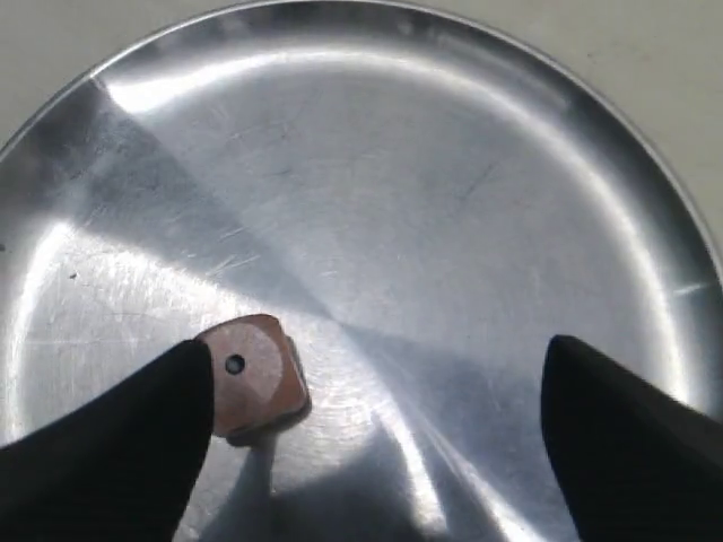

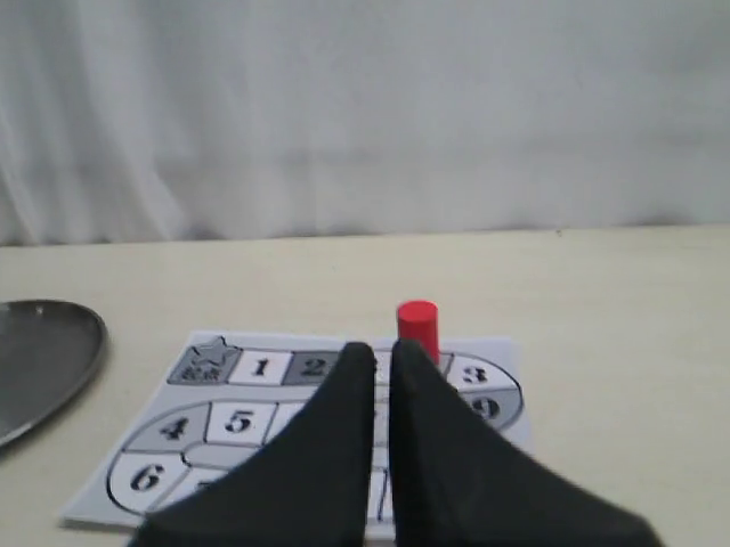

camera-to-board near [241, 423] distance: 42.5 centimeters.
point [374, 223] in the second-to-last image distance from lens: 20.5 centimeters.
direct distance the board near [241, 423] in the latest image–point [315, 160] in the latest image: 35.8 centimeters.
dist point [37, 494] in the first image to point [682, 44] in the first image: 27.3 centimeters.
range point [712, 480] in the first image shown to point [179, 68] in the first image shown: 21.5 centimeters.
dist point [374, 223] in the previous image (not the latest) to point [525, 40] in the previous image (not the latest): 10.8 centimeters.
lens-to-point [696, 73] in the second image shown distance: 59.1 centimeters.
